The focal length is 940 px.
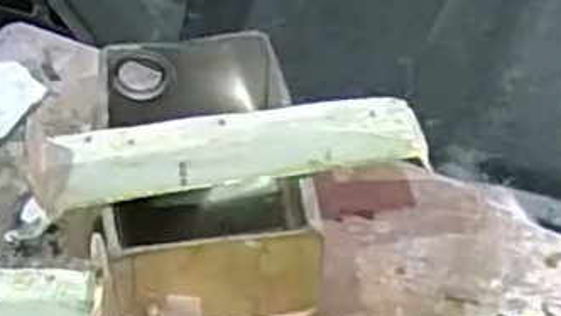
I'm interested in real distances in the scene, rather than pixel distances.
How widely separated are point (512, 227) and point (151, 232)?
12.76 inches

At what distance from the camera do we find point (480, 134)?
1610mm

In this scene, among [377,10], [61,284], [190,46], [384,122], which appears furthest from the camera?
[377,10]

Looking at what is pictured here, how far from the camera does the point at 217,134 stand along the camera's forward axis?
0.772m

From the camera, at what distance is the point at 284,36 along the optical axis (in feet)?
5.386

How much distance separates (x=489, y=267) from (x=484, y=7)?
0.807 metres

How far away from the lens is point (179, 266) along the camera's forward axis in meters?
0.709

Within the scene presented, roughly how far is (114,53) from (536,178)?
970 mm

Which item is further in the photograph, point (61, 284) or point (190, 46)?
point (190, 46)

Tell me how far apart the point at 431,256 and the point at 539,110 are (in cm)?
82.2

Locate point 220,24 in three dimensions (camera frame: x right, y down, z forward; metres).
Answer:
(-0.104, -0.231, 1.625)

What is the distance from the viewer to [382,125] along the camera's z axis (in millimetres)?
774

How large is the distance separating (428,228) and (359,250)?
6.6cm

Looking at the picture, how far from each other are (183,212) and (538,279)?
31.6 cm

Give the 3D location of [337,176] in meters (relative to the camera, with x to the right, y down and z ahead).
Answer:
(0.053, 0.017, 0.887)

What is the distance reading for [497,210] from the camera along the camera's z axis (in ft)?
2.753

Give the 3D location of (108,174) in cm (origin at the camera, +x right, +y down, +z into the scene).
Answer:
(-13.6, 1.3, 74.0)

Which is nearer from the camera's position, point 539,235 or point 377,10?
point 539,235

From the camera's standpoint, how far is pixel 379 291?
0.787 meters

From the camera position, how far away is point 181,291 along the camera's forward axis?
2.385ft

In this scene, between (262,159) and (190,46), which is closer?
(262,159)

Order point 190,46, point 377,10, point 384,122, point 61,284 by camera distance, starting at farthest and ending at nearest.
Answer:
point 377,10
point 190,46
point 384,122
point 61,284

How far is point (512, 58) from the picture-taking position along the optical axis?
5.071ft
